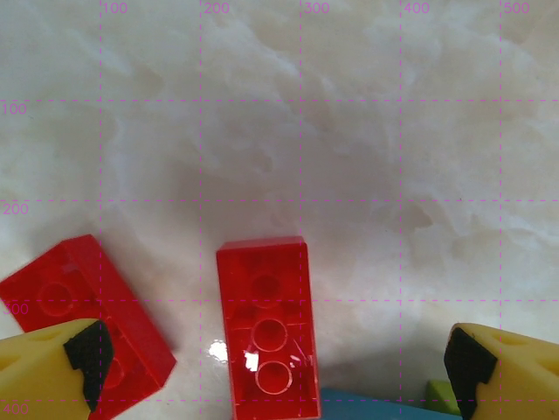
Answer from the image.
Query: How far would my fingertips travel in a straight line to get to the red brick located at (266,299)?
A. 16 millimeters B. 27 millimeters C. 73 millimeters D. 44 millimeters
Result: B. 27 millimeters
